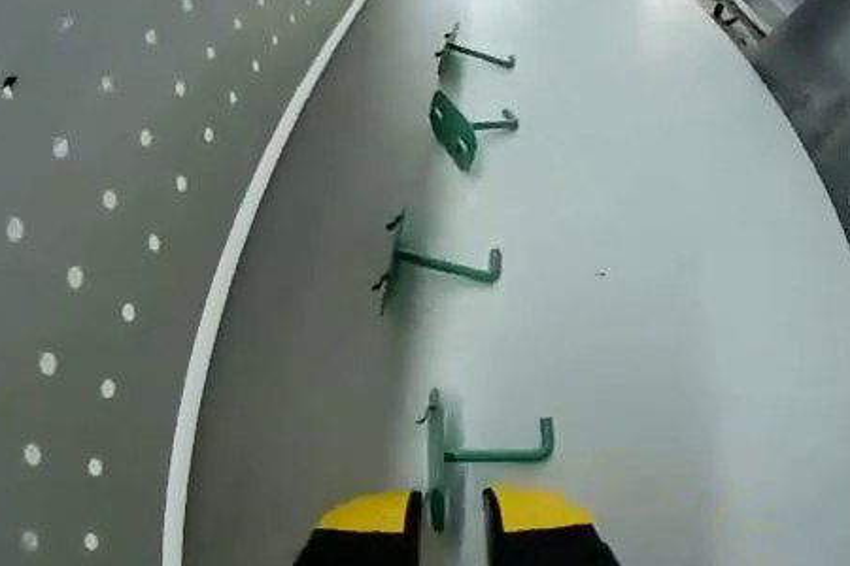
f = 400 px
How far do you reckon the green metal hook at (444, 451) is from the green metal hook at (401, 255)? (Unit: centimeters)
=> 7.7 cm
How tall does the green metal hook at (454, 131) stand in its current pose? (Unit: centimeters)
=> 2.1 cm
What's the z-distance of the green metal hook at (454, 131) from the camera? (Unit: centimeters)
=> 17.1 cm
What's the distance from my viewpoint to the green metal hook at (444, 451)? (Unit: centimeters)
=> 12.9 cm
